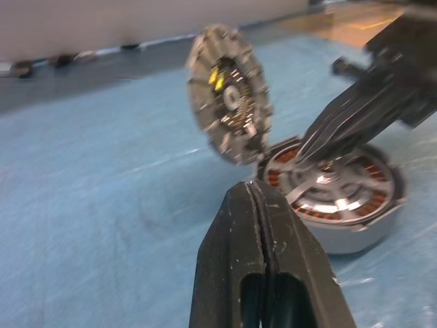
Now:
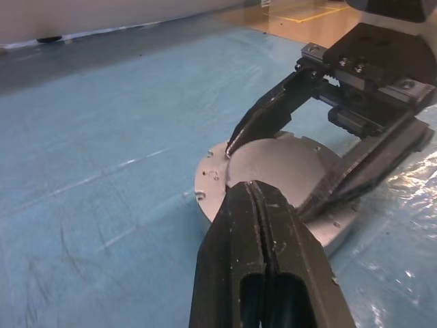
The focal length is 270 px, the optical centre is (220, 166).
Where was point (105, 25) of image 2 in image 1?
[176, 33]
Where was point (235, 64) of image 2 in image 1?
[294, 69]
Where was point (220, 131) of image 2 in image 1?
[276, 129]
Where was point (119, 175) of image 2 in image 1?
[186, 161]
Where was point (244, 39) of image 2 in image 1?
[305, 45]
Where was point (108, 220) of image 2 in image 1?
[176, 195]
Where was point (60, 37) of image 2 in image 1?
[138, 44]
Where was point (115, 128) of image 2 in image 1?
[183, 122]
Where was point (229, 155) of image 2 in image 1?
moved
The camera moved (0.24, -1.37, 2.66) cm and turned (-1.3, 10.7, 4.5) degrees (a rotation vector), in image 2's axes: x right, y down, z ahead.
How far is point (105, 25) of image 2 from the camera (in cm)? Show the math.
In image 1: (176, 33)
Lens distortion: small
With the camera's turn undone = (176, 33) rotated by (1.3, -10.7, -4.5) degrees = (110, 24)
Shift in x = 110 - 105 = 5 px, too small to triangulate
Depth by eye: about 53.5 cm
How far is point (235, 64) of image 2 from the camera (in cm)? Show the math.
In image 1: (294, 69)
Lens distortion: small
With the camera's turn undone = (294, 69) rotated by (1.3, -10.7, -4.5) degrees = (234, 62)
Shift in y = 62 - 64 = -2 px, too small to triangulate
Depth by eye: about 38.2 cm
